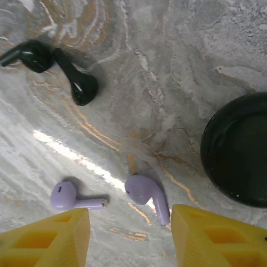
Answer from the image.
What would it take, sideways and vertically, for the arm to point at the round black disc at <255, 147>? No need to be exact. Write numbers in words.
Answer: right by five centimetres, then up by three centimetres
